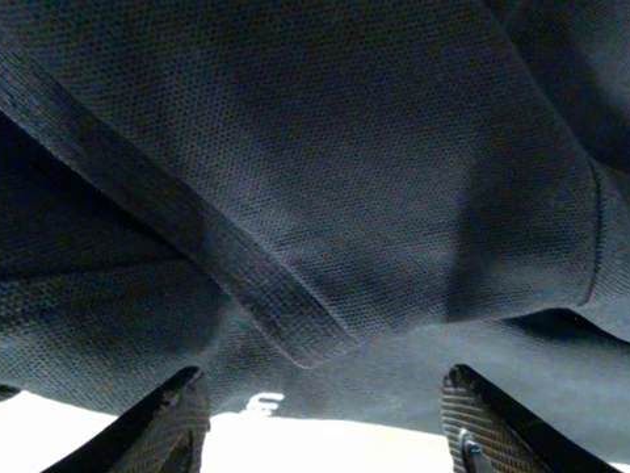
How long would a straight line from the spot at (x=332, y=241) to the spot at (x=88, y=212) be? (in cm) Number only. 4.9
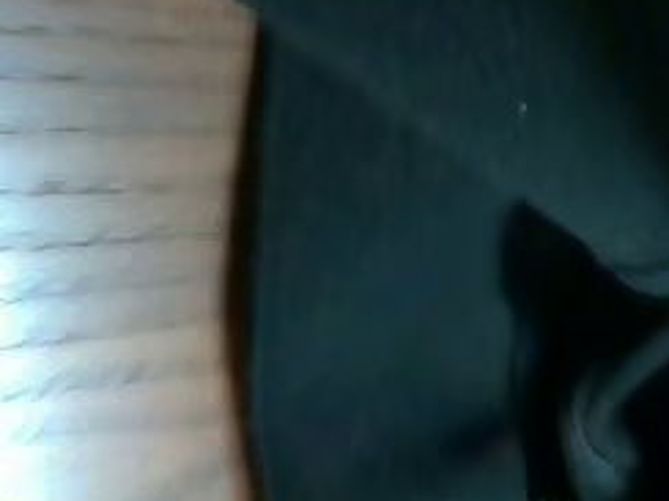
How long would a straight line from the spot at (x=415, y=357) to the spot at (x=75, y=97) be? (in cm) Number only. 7.4
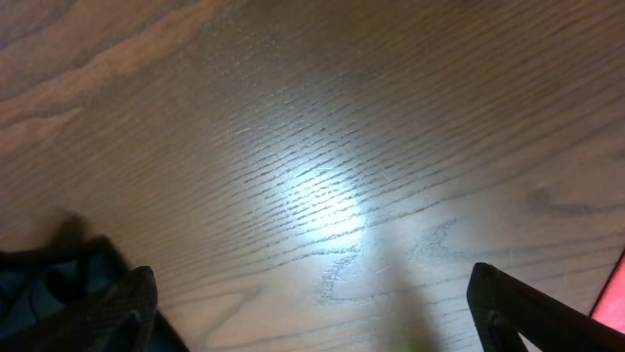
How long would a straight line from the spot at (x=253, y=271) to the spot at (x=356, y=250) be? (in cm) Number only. 8.4
